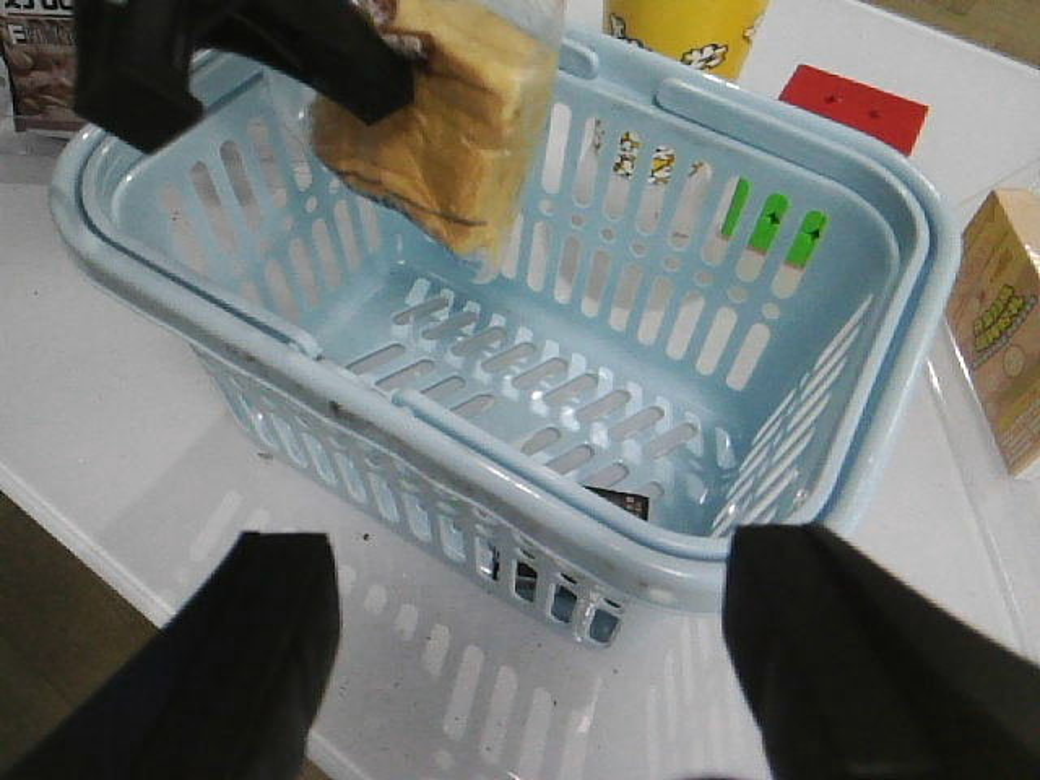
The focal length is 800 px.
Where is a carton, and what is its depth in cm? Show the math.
Position in the image: (1000, 325)
Edges: (992, 192), (992, 437)
Apparent size = 437 − 192 = 245 px
Physical size ≈ 14.7 cm
Depth = focal length × physical size / apparent size = 800 × 14.7 / 245 = 48.0 cm
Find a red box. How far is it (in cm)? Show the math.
Position in the image: (853, 106)
Edges: (792, 75), (919, 131)
Apparent size = √((919 − 792)² + (131 − 75)²) = 139 px
Physical size ≈ 8.8 cm
Depth = focal length × physical size / apparent size = 800 × 8.8 / 139 = 50.6 cm
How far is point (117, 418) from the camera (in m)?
0.453
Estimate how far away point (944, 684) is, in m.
0.075
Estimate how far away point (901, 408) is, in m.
0.261
